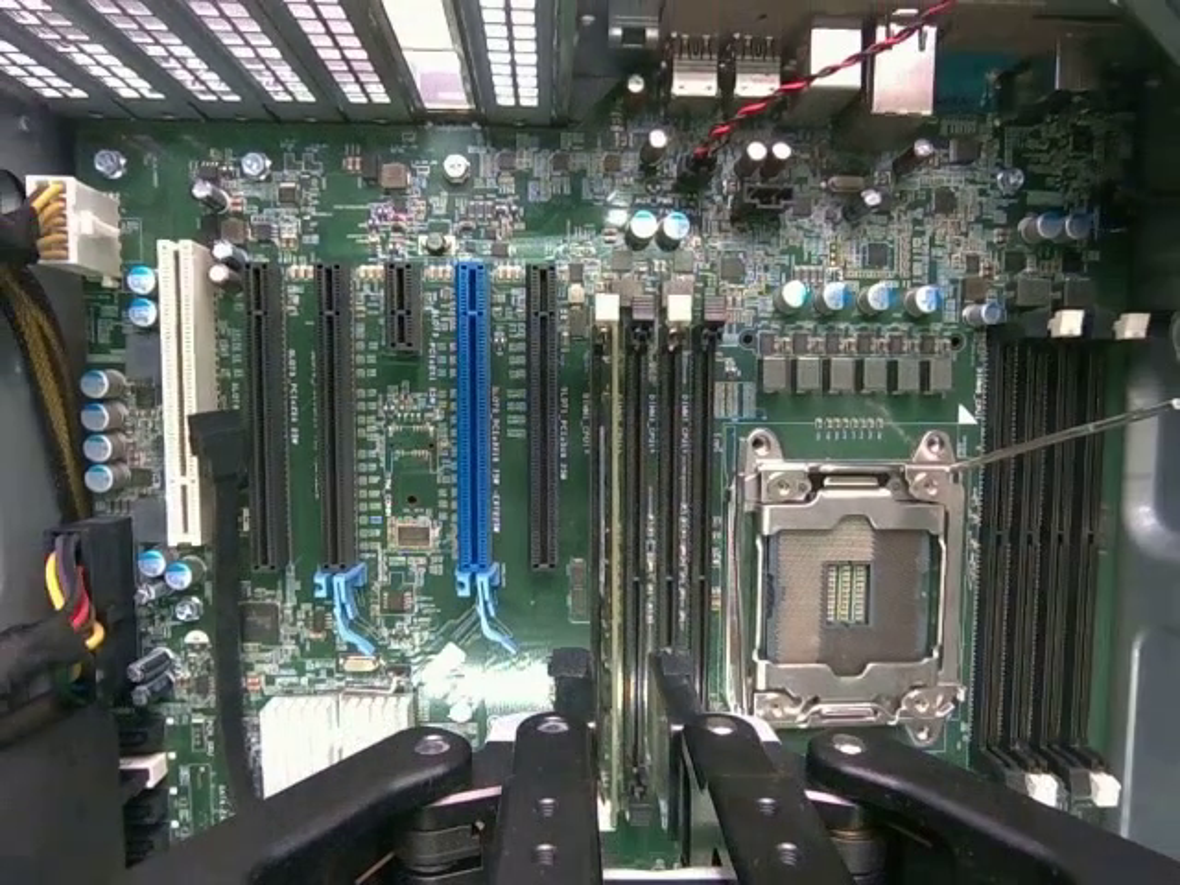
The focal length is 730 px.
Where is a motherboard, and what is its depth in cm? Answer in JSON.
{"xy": [408, 222], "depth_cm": 21.7}
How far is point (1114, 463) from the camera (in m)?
0.235
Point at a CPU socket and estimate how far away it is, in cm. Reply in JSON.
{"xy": [849, 590], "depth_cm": 23.0}
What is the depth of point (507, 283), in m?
0.220
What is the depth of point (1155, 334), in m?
0.223
